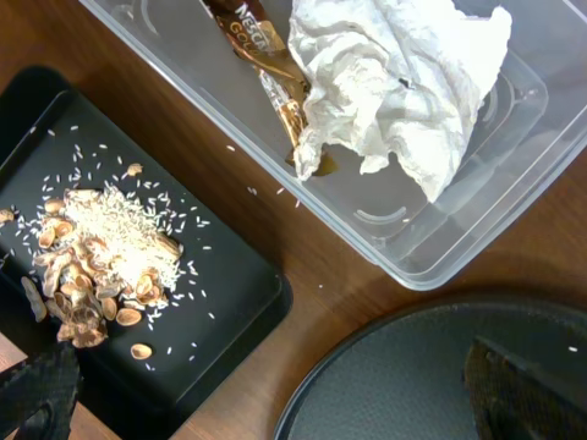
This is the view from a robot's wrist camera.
- the spot at (250, 197) depth estimate (centimetres): 32.9
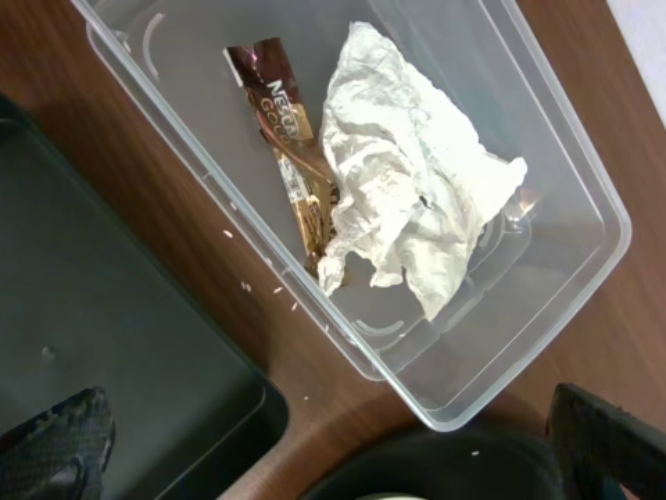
- the spot at (82, 65) depth estimate (centimetres): 27.6
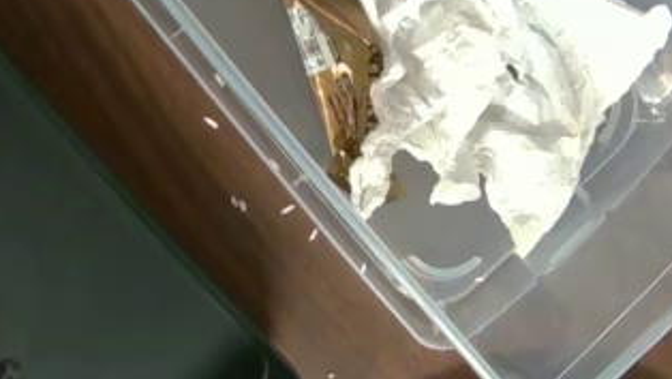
- the spot at (172, 39) depth estimate (centimetres): 30.3
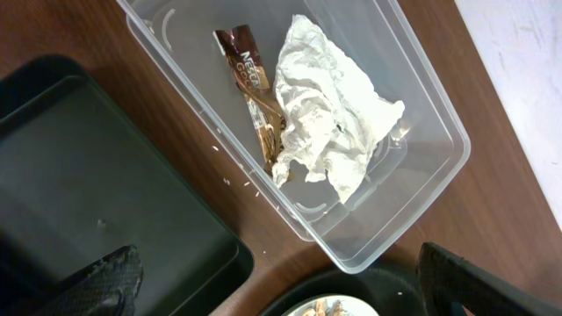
- the spot at (203, 284) depth estimate (centimetres): 31.8
